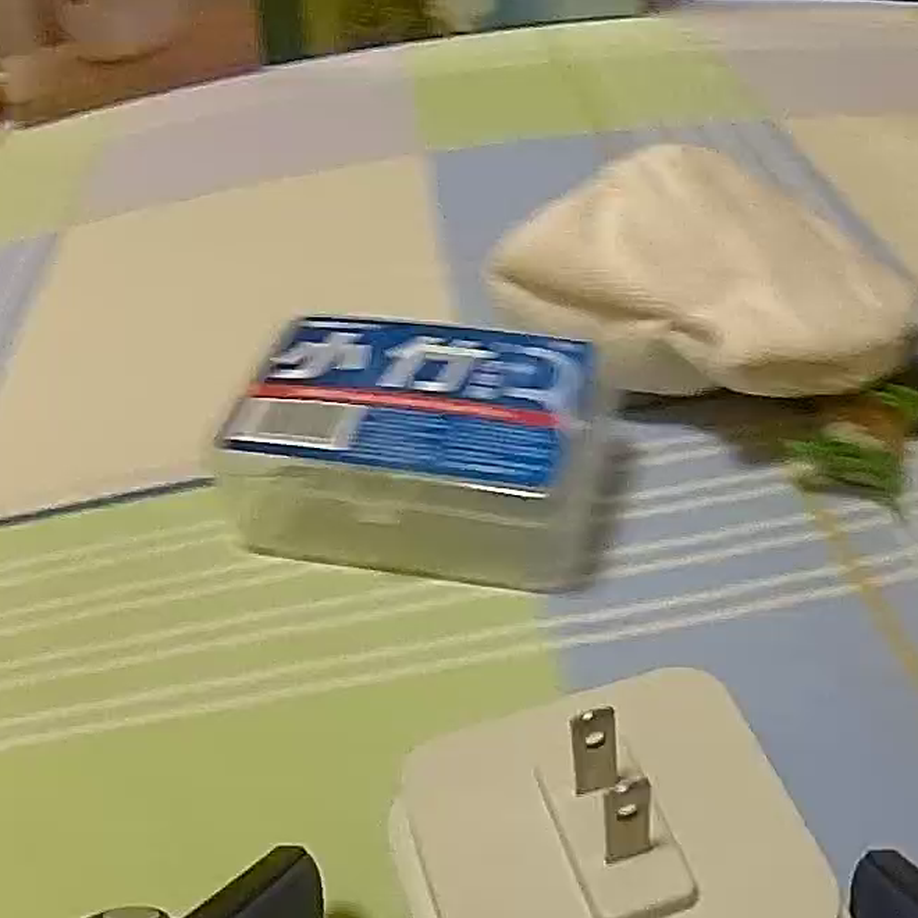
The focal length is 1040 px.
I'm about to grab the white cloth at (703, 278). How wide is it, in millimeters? 91 mm
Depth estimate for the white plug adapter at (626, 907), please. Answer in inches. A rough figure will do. 5 in
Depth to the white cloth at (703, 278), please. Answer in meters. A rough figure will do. 0.24 m
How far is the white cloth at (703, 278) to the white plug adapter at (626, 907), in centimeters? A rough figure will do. 16 cm
